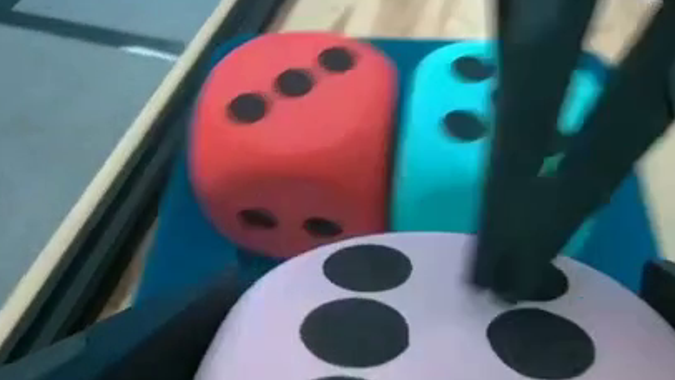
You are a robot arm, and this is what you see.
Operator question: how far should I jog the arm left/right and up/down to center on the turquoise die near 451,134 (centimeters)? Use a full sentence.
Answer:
In the wrist camera view, aligning the jaws with the turquoise die near 451,134 takes a move of 0.8 cm to the right and 0.5 cm up.
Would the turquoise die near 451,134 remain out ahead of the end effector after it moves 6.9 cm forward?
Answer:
Yes
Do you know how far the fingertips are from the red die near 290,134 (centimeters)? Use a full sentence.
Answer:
Measured at the fingertips, my distance to the red die near 290,134 is 11.4 cm.
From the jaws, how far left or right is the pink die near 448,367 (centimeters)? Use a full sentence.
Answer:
Seen from the wrist camera, the pink die near 448,367 is offset from the fingertips by 0.3 cm to the left.
